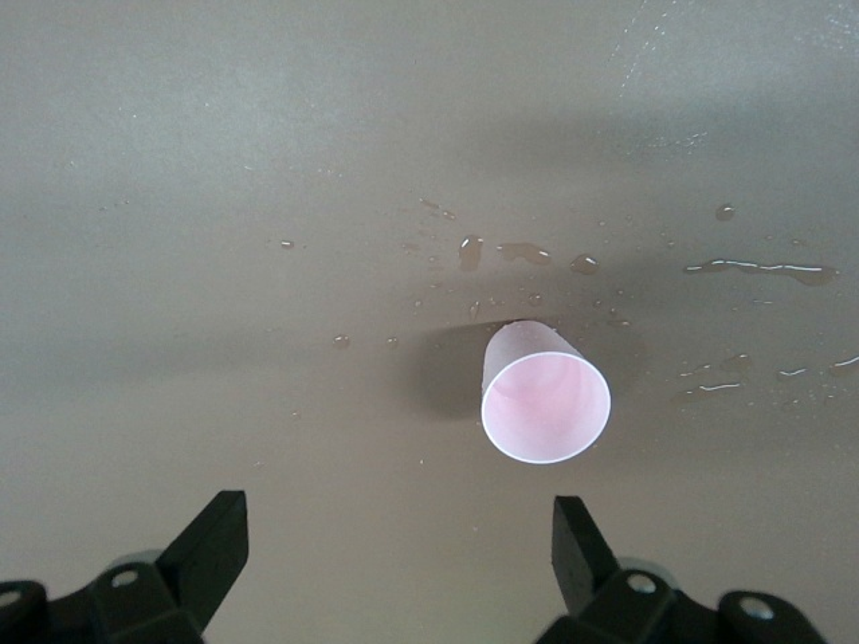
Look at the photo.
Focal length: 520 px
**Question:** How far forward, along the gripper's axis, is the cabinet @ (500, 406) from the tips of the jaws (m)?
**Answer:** Not visible

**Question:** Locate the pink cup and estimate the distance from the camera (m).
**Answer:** (544, 397), 0.381m

